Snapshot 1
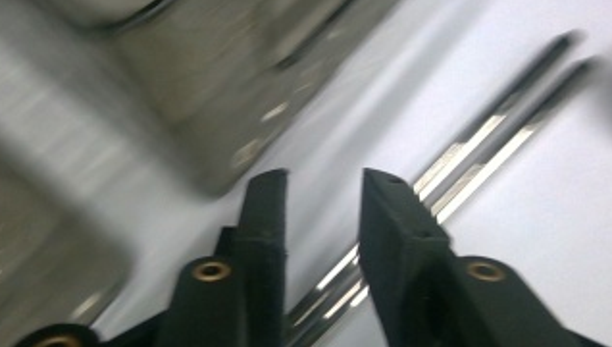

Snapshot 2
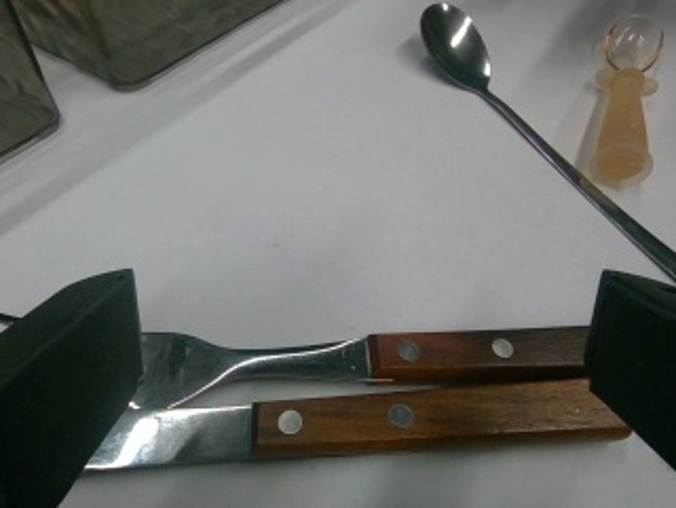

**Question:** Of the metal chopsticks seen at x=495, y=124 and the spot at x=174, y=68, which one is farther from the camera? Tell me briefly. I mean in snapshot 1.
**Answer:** The metal chopsticks seen at x=495, y=124, it's more distant.

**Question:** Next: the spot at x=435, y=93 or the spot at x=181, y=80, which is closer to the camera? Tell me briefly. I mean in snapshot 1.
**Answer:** Closer: the spot at x=181, y=80

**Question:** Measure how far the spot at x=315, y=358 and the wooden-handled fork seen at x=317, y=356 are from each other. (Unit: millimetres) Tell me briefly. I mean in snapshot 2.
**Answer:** approx 1 mm

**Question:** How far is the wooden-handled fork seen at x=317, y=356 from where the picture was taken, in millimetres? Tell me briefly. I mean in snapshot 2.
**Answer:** About 129 mm from the camera.

